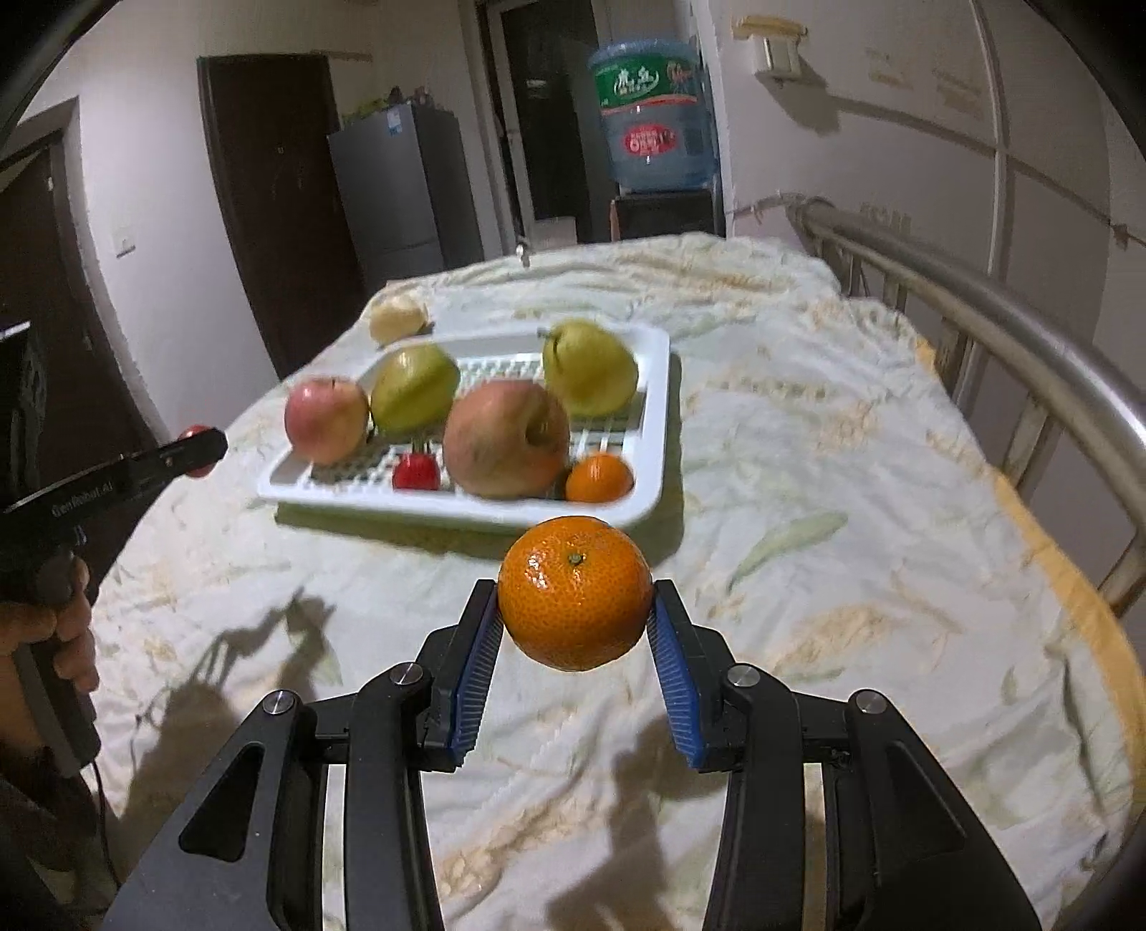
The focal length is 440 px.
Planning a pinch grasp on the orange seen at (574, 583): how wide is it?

4.0 centimeters

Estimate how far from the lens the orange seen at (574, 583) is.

10.2 centimeters

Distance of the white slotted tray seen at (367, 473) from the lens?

32.5 centimeters

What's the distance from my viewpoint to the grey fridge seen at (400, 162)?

154.6 centimeters

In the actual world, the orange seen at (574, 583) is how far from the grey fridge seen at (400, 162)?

221.5 centimeters

